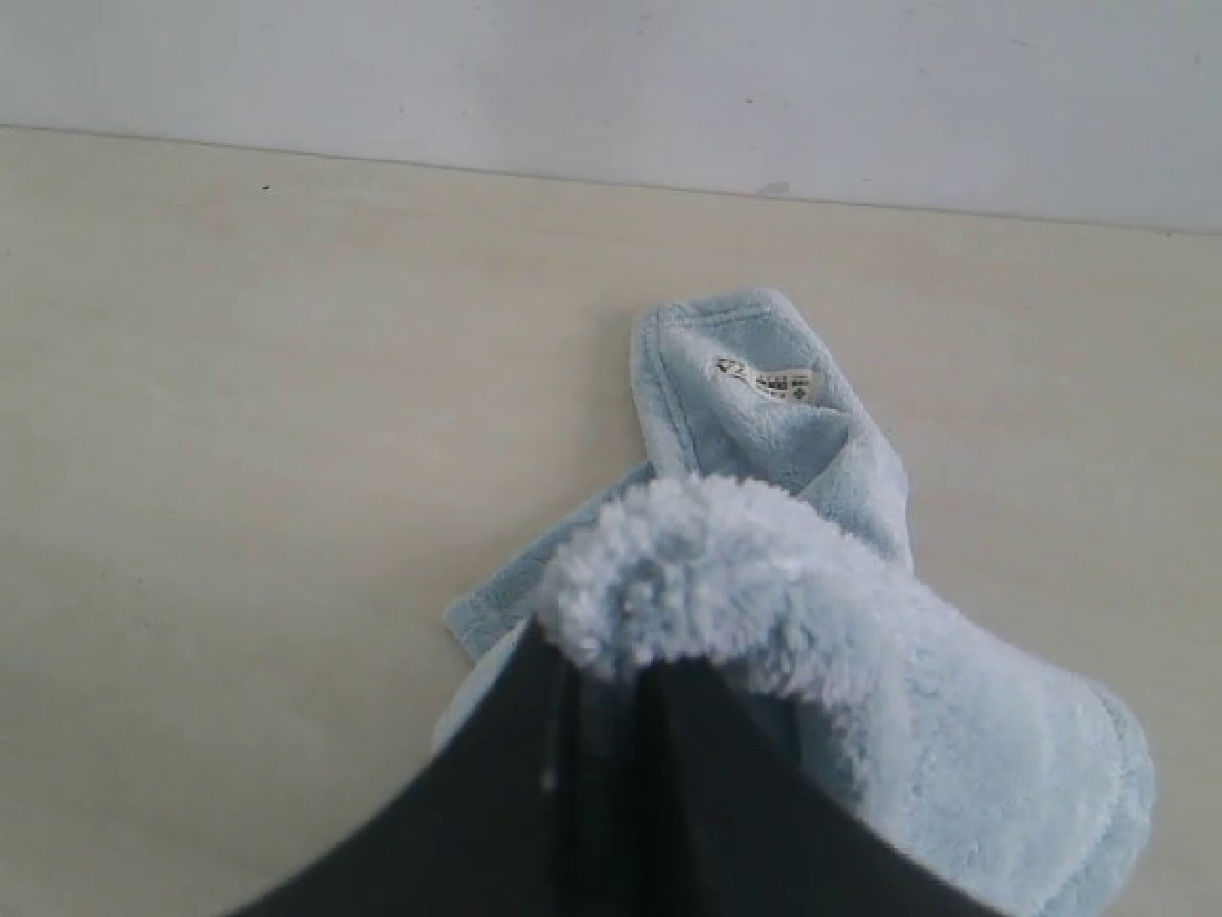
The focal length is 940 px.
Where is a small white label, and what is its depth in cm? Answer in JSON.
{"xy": [795, 386], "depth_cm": 47.9}
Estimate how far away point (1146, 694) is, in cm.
36.4
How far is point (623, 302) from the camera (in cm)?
57.4
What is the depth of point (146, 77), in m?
0.731
